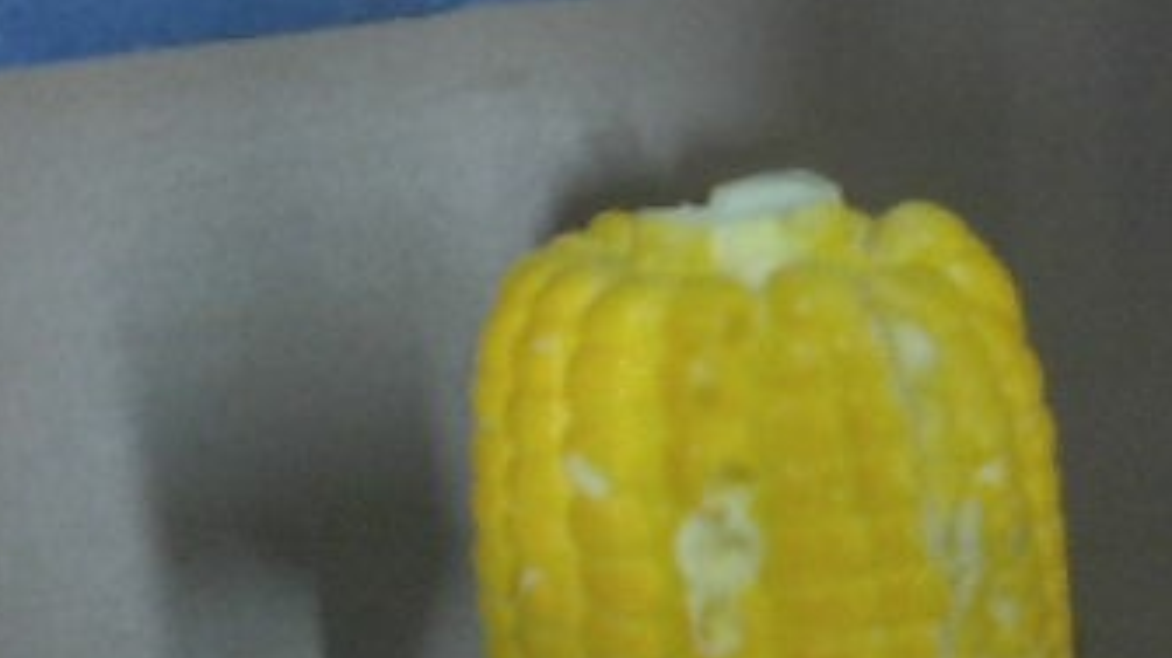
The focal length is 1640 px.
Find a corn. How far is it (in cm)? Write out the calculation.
Location: (774, 544)
Opposite edges: (487, 636), (1067, 611)
Apparent size = sqrt((1067 - 487)^2 + (636 - 611)^2) = 581 px
True size ≈ 4.7 cm
Depth = focal length * true size / apparent size = 1640 * 4.7 / 581 = 13.3 cm
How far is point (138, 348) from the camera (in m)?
0.162
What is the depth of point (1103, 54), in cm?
15.7
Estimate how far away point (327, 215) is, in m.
0.160
